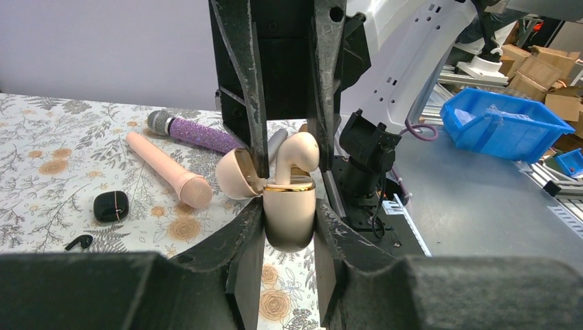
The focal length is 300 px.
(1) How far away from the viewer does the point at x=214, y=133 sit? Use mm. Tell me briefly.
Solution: In this image, the depth of the point at x=214, y=133 is roughly 577 mm.
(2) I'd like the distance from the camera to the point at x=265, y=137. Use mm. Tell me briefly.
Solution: The camera is separated from the point at x=265, y=137 by 127 mm.
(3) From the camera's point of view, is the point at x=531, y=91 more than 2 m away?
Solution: yep
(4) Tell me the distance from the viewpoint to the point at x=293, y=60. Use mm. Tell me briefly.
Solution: The point at x=293, y=60 has a depth from the camera of 180 mm.
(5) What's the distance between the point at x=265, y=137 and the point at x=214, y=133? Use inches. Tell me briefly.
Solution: The point at x=214, y=133 lies at a distance from the point at x=265, y=137 of about 18.7 in.
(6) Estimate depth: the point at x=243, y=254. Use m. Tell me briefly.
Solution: The point at x=243, y=254 has a depth from the camera of 0.079 m.
